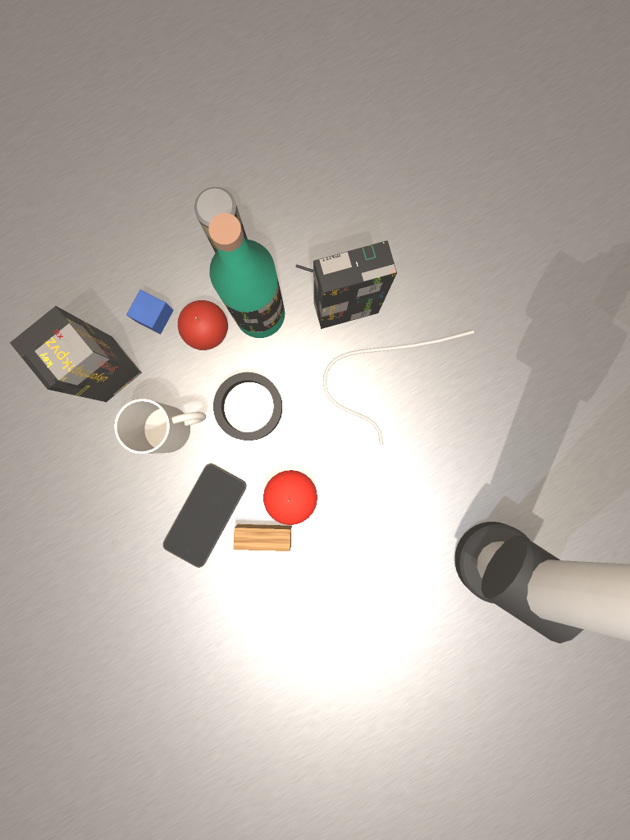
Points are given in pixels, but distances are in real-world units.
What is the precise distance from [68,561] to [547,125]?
0.981 meters

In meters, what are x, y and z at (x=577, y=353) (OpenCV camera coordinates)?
(0.395, -0.101, 0.774)

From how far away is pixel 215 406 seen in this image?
74.6cm

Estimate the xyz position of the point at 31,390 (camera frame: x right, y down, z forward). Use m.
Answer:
(-0.425, -0.045, 0.772)

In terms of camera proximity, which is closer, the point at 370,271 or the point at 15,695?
the point at 370,271

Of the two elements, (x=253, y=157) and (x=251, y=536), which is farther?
(x=253, y=157)

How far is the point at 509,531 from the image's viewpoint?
0.726m

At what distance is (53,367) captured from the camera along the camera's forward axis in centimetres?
60.2

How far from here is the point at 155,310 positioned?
0.736 metres

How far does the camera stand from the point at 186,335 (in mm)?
719

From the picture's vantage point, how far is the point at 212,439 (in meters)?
0.768

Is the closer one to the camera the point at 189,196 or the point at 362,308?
the point at 362,308

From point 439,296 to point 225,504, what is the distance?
0.447 m

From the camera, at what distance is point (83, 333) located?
0.626 metres

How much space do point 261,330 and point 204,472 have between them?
223 millimetres

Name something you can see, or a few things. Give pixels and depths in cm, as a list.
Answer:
- mug (151, 426): 76.5 cm

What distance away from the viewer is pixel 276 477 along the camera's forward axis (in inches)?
28.08

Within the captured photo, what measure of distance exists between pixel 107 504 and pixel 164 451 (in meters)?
0.138
